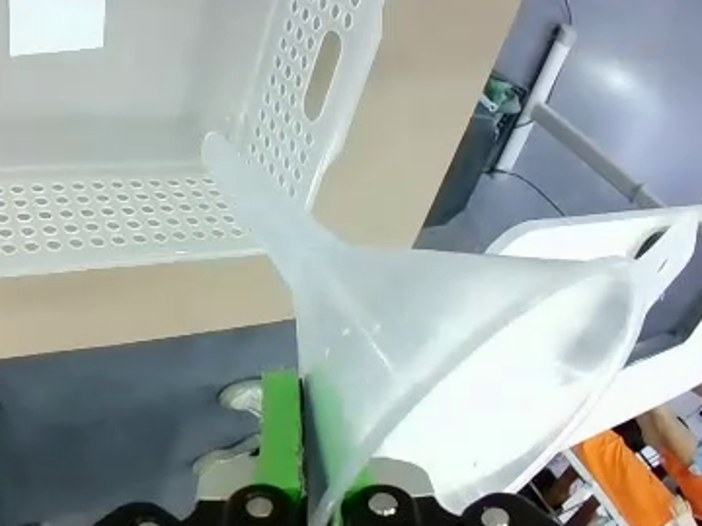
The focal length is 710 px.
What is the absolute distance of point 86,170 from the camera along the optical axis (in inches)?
15.61

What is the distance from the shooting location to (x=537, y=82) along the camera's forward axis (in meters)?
1.947

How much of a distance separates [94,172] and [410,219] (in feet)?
0.894

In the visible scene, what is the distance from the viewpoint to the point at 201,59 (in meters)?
0.387

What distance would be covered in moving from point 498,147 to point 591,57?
1.535ft

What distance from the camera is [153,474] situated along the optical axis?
7.011ft

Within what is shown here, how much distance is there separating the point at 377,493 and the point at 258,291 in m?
0.447

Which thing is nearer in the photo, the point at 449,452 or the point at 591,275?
the point at 591,275

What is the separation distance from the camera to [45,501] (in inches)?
77.07

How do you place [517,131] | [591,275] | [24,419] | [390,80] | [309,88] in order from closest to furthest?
1. [591,275]
2. [309,88]
3. [390,80]
4. [24,419]
5. [517,131]

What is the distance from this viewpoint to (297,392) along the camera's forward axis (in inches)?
5.42

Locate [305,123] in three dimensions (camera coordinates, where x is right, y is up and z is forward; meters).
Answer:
(-0.025, 0.079, 0.394)

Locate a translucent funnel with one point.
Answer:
(478,345)

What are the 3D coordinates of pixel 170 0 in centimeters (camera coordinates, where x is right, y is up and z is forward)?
(-9.5, 14.1, 35.3)

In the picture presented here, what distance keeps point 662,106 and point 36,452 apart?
2436mm

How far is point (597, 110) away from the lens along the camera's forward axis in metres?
2.247

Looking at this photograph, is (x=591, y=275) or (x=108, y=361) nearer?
(x=591, y=275)

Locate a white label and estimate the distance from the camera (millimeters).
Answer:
(59, 22), 328 millimeters

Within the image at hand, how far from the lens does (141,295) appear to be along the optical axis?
1.598 ft
